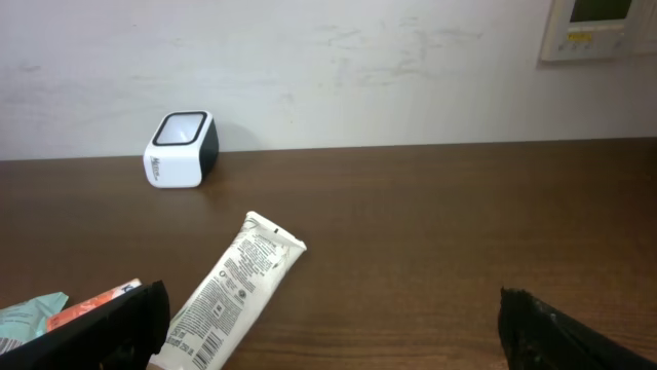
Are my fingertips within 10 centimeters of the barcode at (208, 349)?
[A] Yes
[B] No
[B] No

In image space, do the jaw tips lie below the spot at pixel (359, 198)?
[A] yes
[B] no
[A] yes

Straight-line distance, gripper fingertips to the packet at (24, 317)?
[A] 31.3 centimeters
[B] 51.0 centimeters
[A] 31.3 centimeters

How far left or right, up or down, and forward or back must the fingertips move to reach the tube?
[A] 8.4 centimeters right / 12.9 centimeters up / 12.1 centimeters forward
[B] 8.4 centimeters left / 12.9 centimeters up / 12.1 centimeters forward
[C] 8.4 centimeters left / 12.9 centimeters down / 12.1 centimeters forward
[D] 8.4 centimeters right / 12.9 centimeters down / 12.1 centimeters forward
[C] 8.4 centimeters left / 12.9 centimeters down / 12.1 centimeters forward

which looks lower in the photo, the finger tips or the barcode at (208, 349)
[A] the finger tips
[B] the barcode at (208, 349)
[B] the barcode at (208, 349)

